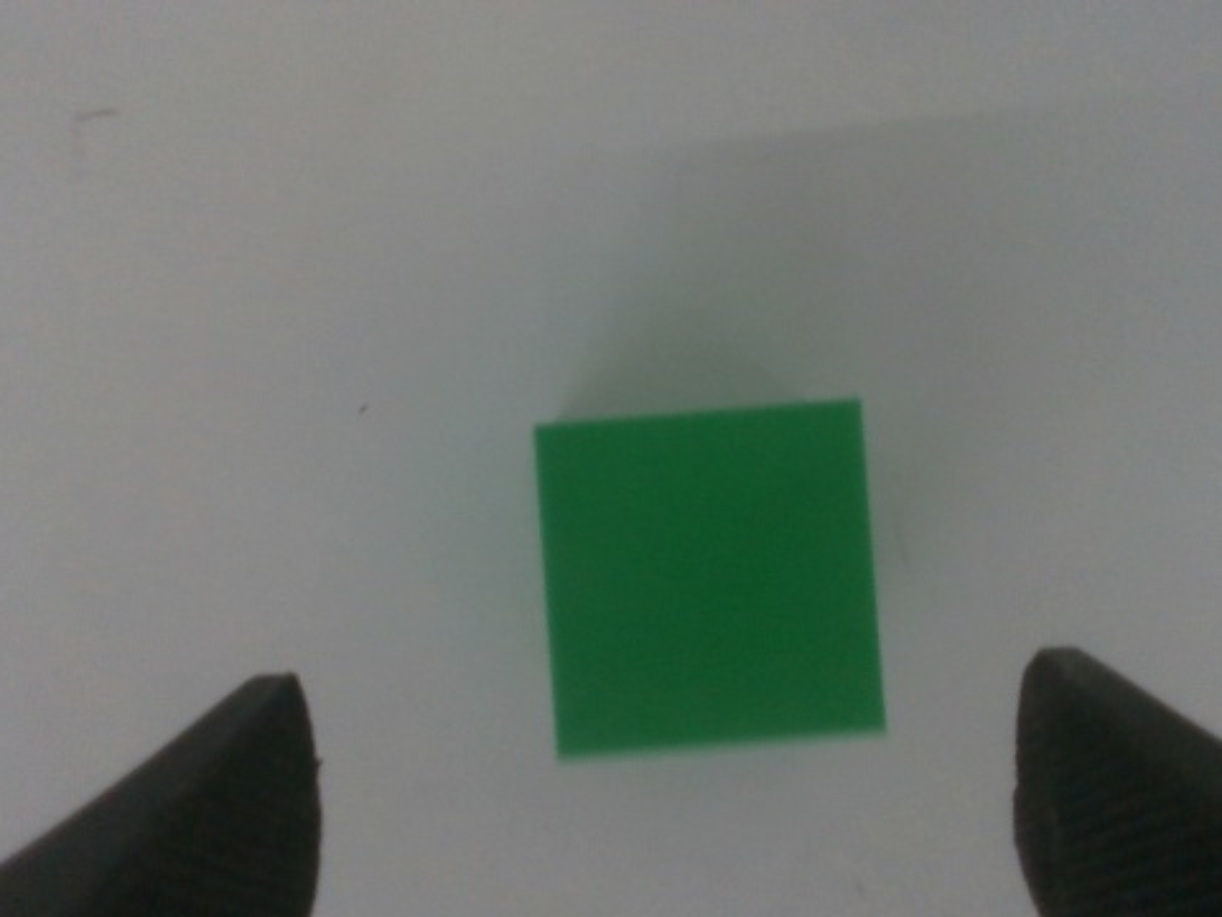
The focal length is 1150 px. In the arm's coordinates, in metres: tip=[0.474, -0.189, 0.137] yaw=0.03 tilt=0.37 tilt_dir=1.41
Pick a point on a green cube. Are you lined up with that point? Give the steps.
Green cube: at (703, 505)
Where the gripper would land: (645, 671)
Offset right in the picture ~ 0.010 m
Offset up in the picture ~ 0.024 m
Picture right, in the arm's axes = (cos(yaw), sin(yaw)) = (cos(0.03), sin(0.03)) = (1.000, 0.030)
Picture up, in the arm's axes = (-sin(yaw), cos(yaw)) = (-0.030, 1.000)
Move = offset right * picture right + offset up * picture up = 0.010 * (1.000, 0.030) + 0.024 * (-0.030, 1.000) = (0.009, 0.024) m
Target = tip + move = (0.474, -0.189) + (0.009, 0.024) = (0.483, -0.165) m
Distance to move = sqrt(0.009**2 + 0.024**2) = 0.026 m
Lined up (within 0.02 m)? 0.026 >= 0.02, so no
